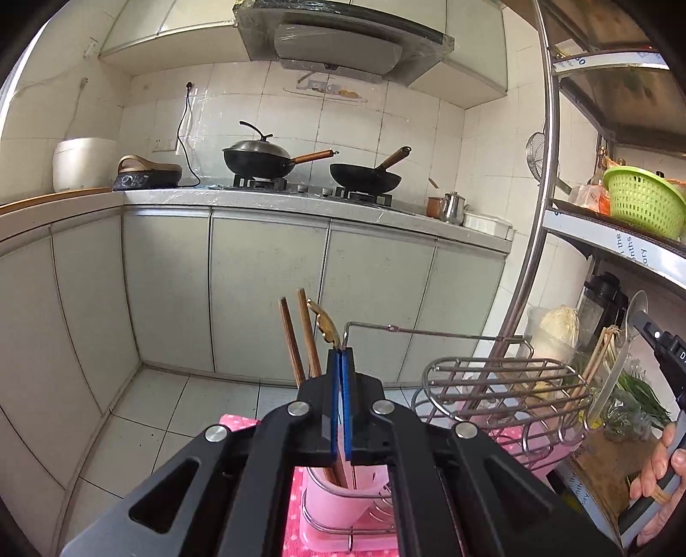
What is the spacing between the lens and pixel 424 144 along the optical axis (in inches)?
51.29

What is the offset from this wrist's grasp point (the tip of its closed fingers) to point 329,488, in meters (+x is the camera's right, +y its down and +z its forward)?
(-0.007, 0.095, 0.006)

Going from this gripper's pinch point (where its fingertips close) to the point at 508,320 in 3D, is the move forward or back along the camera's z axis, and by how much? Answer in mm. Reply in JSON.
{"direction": "forward", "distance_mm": 389}

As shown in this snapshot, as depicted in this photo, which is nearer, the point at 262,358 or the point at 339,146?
the point at 262,358

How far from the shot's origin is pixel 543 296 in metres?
0.781

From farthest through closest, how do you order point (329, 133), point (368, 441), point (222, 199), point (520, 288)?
point (329, 133) → point (222, 199) → point (520, 288) → point (368, 441)

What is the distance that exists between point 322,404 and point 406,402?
46.20 inches

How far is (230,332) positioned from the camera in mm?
933

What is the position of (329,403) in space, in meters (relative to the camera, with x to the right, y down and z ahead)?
(-0.004, 0.039, 0.085)

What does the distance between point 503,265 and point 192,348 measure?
137.5 centimetres

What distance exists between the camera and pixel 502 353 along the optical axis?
539 mm

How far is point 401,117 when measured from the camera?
1228 mm

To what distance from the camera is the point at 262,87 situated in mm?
1058

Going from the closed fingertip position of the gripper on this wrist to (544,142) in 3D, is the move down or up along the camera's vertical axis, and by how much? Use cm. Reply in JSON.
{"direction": "up", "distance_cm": 36.3}

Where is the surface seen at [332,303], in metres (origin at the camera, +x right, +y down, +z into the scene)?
(-0.029, 0.050, 0.951)

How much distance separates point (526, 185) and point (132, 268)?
1.630 meters

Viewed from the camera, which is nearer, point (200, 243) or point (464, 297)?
point (200, 243)

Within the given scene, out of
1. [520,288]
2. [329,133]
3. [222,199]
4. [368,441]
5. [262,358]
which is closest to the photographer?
[368,441]

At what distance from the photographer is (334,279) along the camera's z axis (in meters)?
0.918

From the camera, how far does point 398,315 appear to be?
1.012 meters

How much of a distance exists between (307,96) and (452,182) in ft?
3.206

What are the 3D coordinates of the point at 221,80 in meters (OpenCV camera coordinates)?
(-0.649, -1.148, 0.992)

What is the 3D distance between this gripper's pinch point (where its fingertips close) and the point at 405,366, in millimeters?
1078

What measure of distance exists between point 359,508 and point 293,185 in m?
1.333

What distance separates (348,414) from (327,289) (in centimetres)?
85.0

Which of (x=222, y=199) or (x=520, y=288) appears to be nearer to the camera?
(x=520, y=288)

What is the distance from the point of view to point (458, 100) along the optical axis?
1.132m
